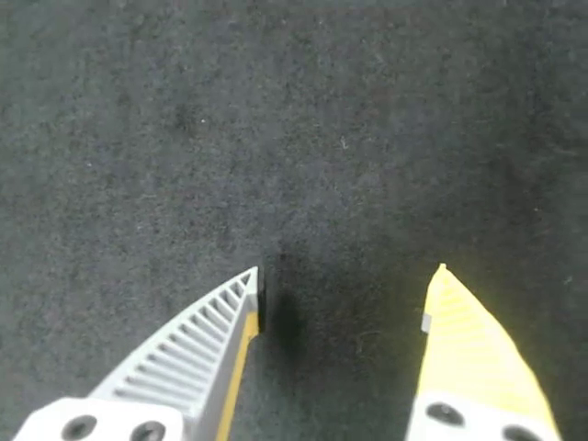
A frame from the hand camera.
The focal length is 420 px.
Between the surface at (443,350) and the surface at (374,218), the one that comes first in depth is the surface at (443,350).
The Euclidean distance from the surface at (353,365) to the surface at (548,266) measures 6.8 cm.
The surface at (328,63) sits 13.8 cm from the camera.
In camera coordinates, the surface at (548,266) has a depth of 13.2 cm.
The distance between the lens and the surface at (353,365) is 13.1 cm.
The surface at (407,235) is at a depth of 13.4 cm.
